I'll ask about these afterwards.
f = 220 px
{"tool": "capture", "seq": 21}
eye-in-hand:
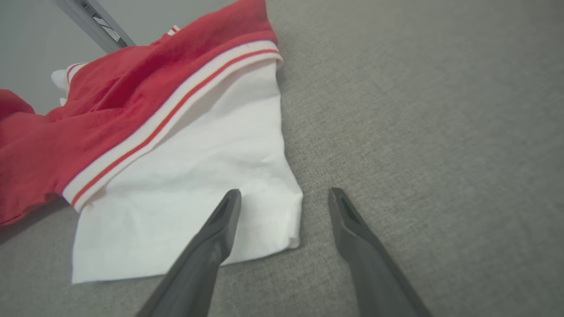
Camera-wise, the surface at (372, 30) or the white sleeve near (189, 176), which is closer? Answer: white sleeve near (189, 176)
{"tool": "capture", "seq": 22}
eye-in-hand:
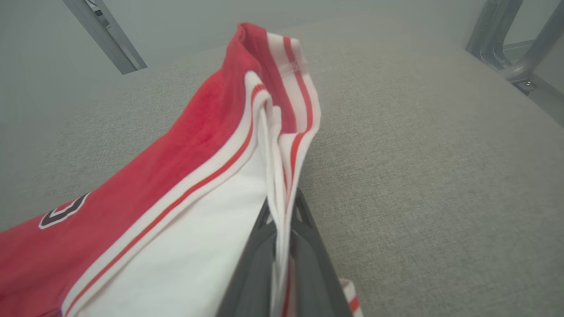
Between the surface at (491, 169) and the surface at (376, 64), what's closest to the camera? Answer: surface at (491, 169)
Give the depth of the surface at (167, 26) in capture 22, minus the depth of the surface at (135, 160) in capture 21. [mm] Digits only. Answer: 400
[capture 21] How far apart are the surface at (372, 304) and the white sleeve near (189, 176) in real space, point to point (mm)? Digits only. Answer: 92
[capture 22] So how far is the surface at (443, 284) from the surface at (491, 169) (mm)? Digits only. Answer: 86
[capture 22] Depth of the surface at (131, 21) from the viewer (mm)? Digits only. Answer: 502
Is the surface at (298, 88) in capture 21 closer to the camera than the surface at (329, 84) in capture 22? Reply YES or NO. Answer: YES.
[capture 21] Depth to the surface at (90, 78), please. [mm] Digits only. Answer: 167
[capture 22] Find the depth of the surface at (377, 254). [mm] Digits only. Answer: 121
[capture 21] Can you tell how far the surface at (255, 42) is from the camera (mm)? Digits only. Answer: 120
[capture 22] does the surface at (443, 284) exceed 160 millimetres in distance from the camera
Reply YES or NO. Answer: NO.
